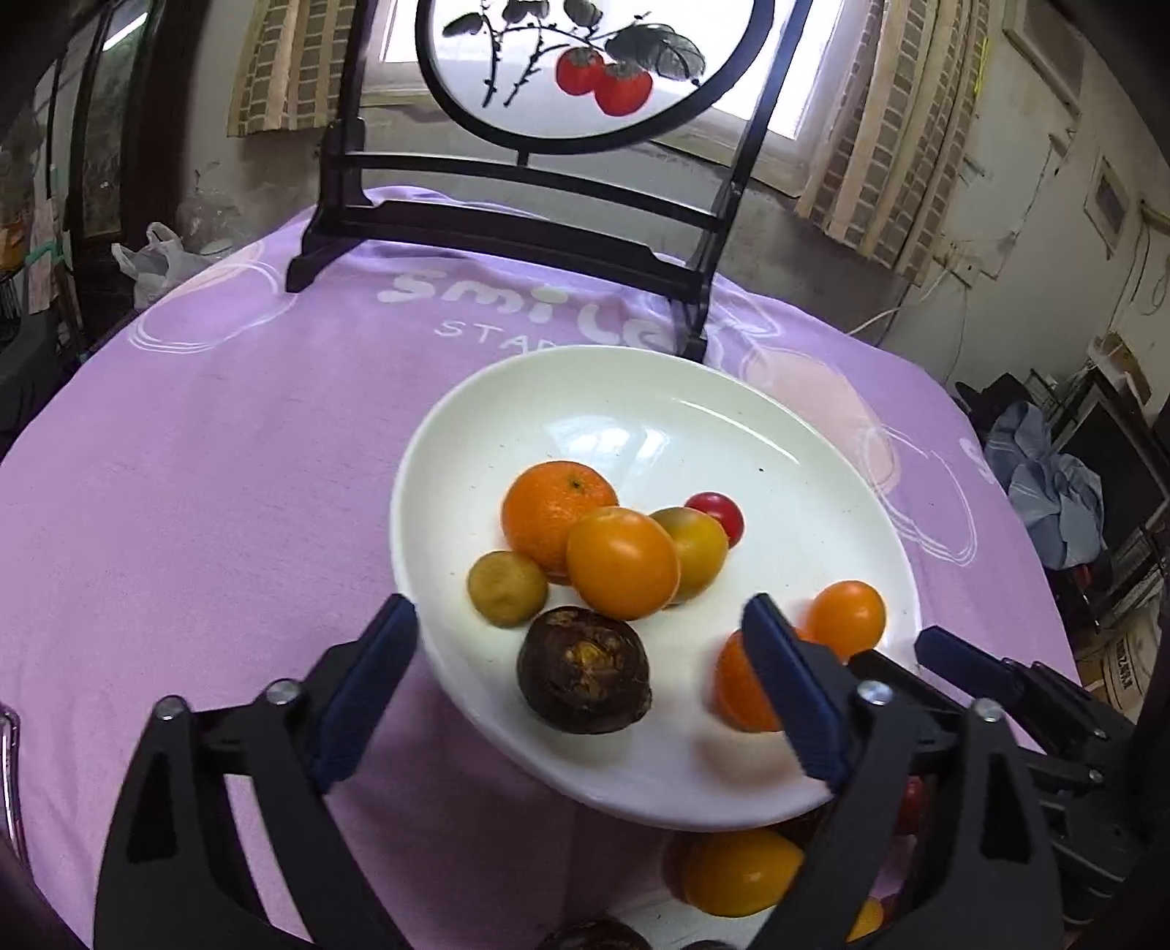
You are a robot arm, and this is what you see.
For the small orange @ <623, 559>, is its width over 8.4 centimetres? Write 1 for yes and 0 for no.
0
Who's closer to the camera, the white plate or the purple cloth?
the purple cloth
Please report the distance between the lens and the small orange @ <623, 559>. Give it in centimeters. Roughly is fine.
14 centimetres
